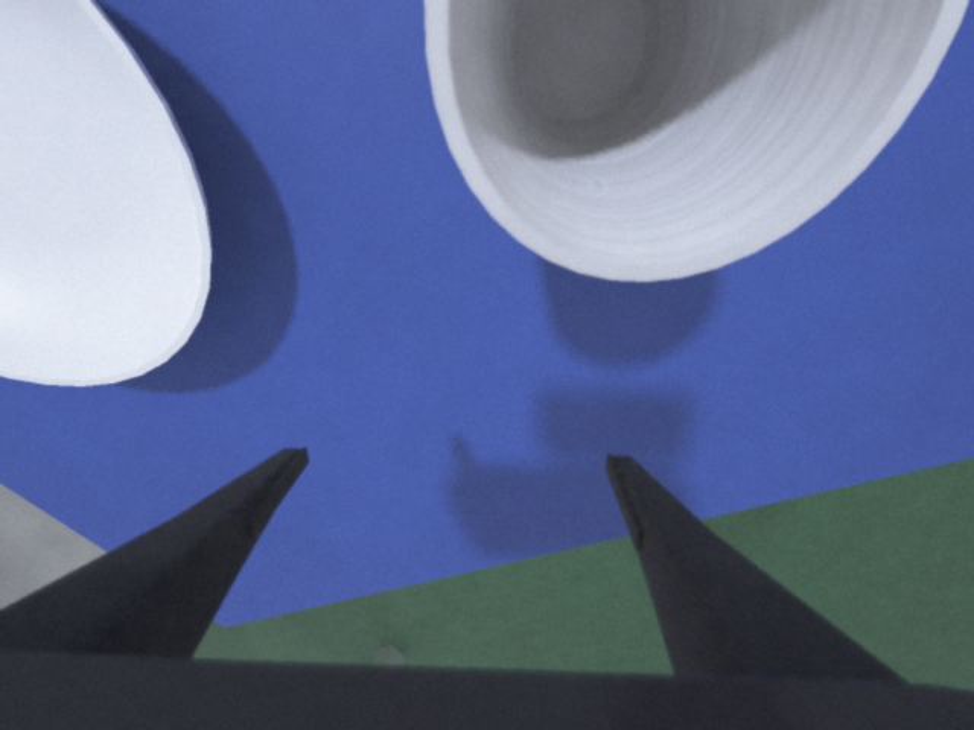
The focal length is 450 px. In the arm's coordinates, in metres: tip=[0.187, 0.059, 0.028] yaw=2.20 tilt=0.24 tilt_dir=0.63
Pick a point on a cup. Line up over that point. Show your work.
Cup: pixel (673, 117)
Going straight down, the gripper lands at: (476, 280)
Error right in the image ≈ 0.054 m
Error up in the image ≈ 0.069 m
Image right, in the arm's axes = (cos(yaw), sin(yaw)) = (cos(2.20), sin(2.20)) = (-0.589, 0.808)
Image up, in the arm's axes = (-sin(yaw), cos(yaw)) = (-0.808, -0.589)
Move = error right × image right + error up × image up = 0.054 × (-0.589, 0.808) + 0.069 × (-0.808, -0.589) = (-0.088, 0.003) m
Target = tip + move = (0.187, 0.059) + (-0.088, 0.003) = (0.099, 0.062) m
Distance to move = √((-0.088)² + 0.003²) = 0.088 m
Already lined up (within 0.02 m)? 0.088 ≥ 0.02, so no
